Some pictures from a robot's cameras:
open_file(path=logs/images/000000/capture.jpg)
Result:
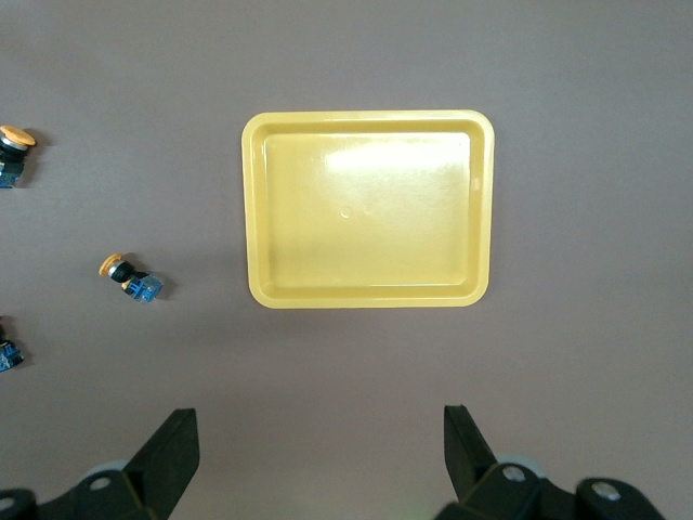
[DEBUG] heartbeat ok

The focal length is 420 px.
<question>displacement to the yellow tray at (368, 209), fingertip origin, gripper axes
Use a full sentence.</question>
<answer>Your fingertips get to the yellow tray at (368, 209) if you move the hand 43mm right, 83mm up and 439mm forward.</answer>
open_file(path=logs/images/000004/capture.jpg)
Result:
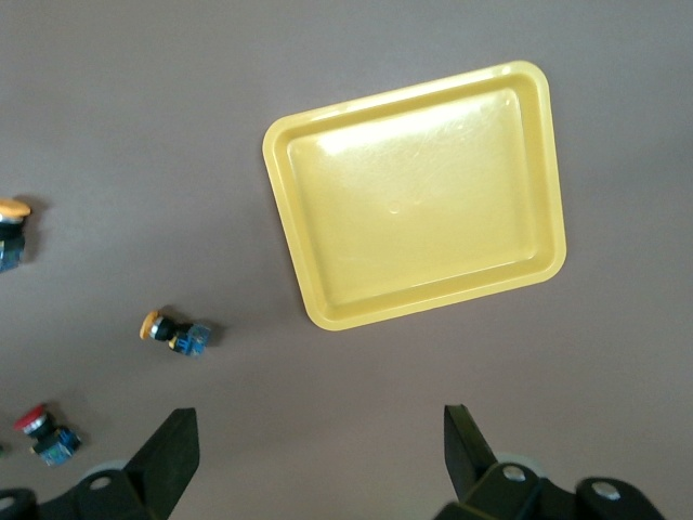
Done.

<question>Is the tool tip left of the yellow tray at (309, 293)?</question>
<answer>No</answer>
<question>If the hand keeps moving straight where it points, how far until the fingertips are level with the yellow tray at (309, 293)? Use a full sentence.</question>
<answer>Depth-wise, along the approach, the yellow tray at (309, 293) lies in front of the fingers by 356mm.</answer>
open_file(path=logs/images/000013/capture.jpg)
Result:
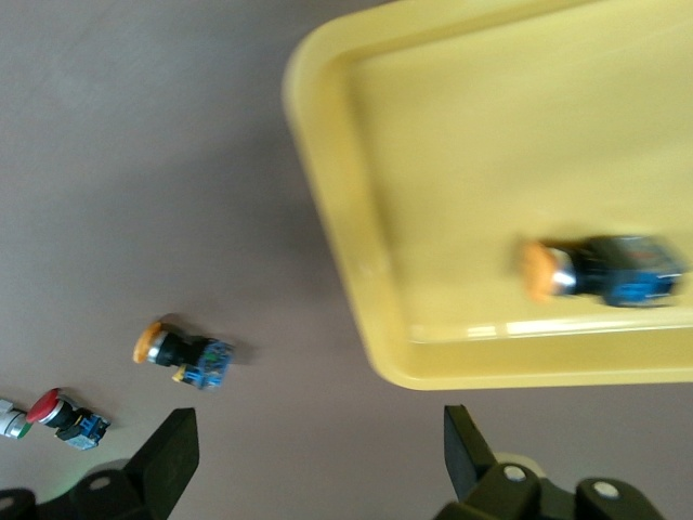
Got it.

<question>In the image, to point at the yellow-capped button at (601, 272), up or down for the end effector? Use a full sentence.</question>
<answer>In this camera frame, the fingers aim at the yellow-capped button at (601, 272) once they move up.</answer>
